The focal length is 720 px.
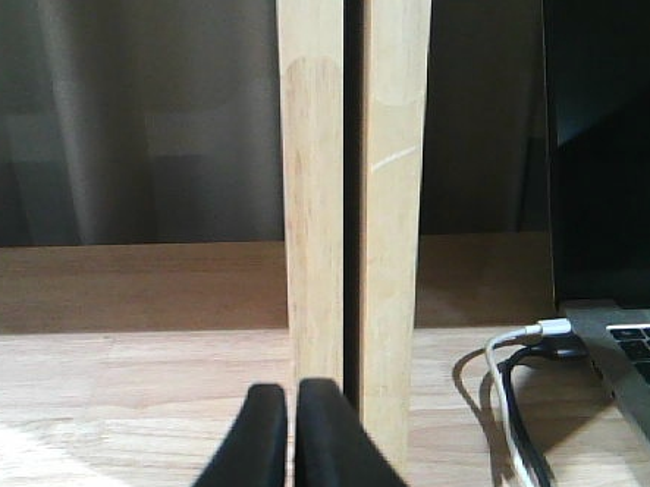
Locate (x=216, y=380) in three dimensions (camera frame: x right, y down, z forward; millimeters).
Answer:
(-60, 76, 399)

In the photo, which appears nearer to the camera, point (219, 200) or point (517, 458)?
point (517, 458)

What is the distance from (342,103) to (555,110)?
0.910 feet

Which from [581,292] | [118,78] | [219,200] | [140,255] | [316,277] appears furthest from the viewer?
[219,200]

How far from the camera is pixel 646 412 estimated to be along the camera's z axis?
1.167ft

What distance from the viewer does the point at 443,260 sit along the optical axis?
53.1 centimetres

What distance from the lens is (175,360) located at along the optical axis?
417 mm

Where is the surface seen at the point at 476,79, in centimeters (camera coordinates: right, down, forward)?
(12.0, -13.0, 58.8)

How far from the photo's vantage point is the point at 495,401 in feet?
1.26

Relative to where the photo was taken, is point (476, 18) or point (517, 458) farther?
point (476, 18)

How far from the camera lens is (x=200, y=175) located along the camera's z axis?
630 millimetres

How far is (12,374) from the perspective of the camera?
15.93 inches

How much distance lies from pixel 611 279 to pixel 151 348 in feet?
0.91

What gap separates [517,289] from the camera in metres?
0.49

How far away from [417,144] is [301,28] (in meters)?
0.05

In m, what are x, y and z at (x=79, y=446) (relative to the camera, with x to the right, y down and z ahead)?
(-0.120, 0.100, 0.351)

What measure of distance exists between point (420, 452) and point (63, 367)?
0.21m

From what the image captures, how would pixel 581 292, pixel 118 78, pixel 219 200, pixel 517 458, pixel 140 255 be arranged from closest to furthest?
pixel 517 458
pixel 581 292
pixel 140 255
pixel 118 78
pixel 219 200

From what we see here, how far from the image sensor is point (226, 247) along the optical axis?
0.55m

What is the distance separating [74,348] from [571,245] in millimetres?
305

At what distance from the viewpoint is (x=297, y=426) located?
10.0 cm

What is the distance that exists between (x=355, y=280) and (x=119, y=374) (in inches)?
8.15

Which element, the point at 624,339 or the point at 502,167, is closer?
the point at 624,339
